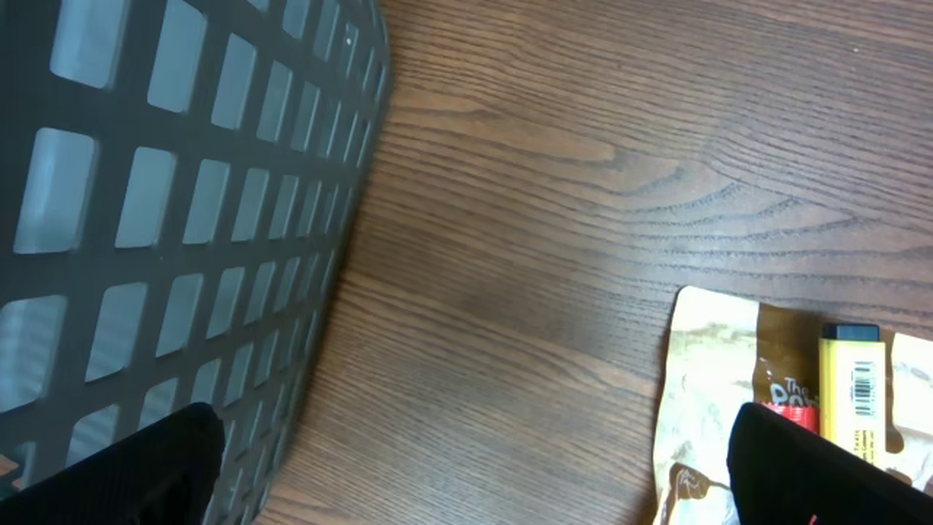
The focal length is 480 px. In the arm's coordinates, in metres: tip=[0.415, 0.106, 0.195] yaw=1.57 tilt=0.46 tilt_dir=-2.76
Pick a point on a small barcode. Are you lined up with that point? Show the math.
Small barcode: at (863, 372)
Where the gripper would land: (525, 309)
Error right in the picture ≈ 0.161 m
Error up in the picture ≈ -0.019 m
Picture right, in the arm's axes = (cos(yaw), sin(yaw)) = (cos(1.57), sin(1.57)) = (0.001, 1.000)
Picture up, in the arm's axes = (-sin(yaw), cos(yaw)) = (-1.000, 0.001)
Move = error right × picture right + error up × picture up = 0.161 × (0.001, 1.000) + (-0.019) × (-1.000, 0.001) = (0.019, 0.161) m
Goal = tip + move = (0.415, 0.106) + (0.019, 0.161) = (0.434, 0.267) m
Length of the move = √(0.019² + 0.161²) = 0.162 m
Lined up (within 0.02 m)? 0.162 ≥ 0.02, so no
